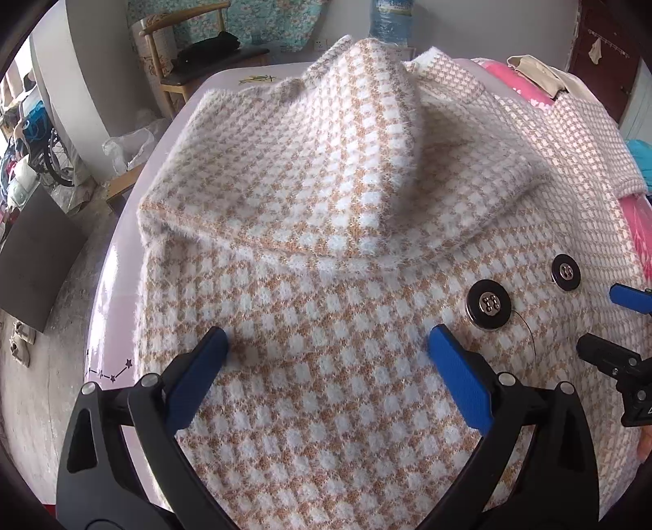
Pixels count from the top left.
Guess how far the coat located at (326, 253) is from the lens. [mm] Number only. -> 114
which one closer to camera, pixel (486, 352) or the pale table located at (118, 261)? -> pixel (486, 352)
Can you tell how far pixel (164, 321) is from the camera, in mm? Number only. -> 107
From the camera, how far is pixel (341, 192), in mm? Number only. -> 126
the camera and pixel (492, 197) less than 83 mm apart? -> Nope
how far away is pixel (441, 232) from the camera in this shot
[mm] Number only. -> 127
depth of pixel (430, 189)
[mm] Number only. -> 138
